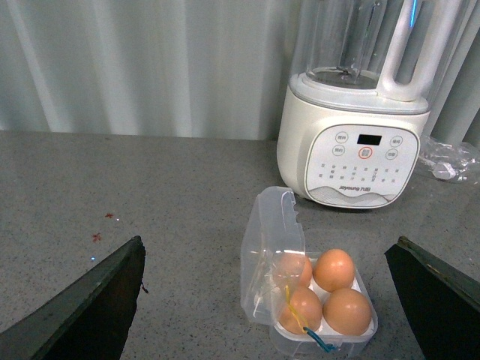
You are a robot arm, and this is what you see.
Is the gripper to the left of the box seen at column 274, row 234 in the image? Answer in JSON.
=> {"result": true}
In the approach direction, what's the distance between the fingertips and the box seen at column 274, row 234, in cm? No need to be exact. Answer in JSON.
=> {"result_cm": 10}
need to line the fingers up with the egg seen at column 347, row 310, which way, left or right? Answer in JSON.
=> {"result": "right"}
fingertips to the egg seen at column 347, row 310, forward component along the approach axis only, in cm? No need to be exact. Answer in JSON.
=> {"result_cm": 10}
